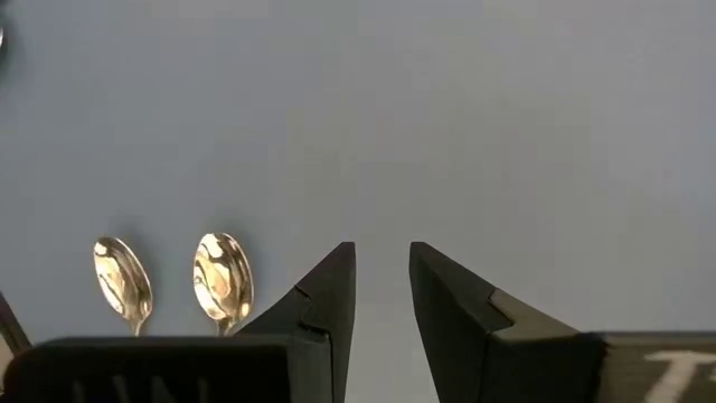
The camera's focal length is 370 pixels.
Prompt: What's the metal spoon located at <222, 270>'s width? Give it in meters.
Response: ~0.03 m

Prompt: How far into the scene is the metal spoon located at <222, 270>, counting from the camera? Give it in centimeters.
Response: ~19 cm

